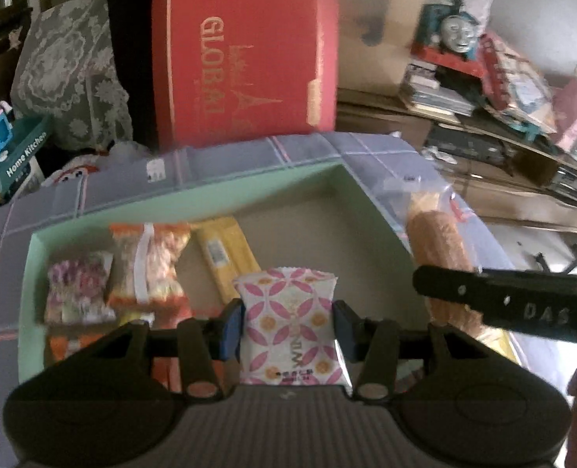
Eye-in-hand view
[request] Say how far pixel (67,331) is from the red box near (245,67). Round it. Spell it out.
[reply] Forty-seven centimetres.
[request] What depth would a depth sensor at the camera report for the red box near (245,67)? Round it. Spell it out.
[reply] Forty-five centimetres.
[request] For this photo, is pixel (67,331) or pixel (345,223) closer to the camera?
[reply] Pixel (67,331).
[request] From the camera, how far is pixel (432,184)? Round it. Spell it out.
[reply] Forty-five centimetres.
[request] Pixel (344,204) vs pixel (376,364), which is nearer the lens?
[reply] Pixel (376,364).
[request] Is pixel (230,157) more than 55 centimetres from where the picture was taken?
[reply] No.
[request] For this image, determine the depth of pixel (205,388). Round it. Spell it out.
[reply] Six centimetres.
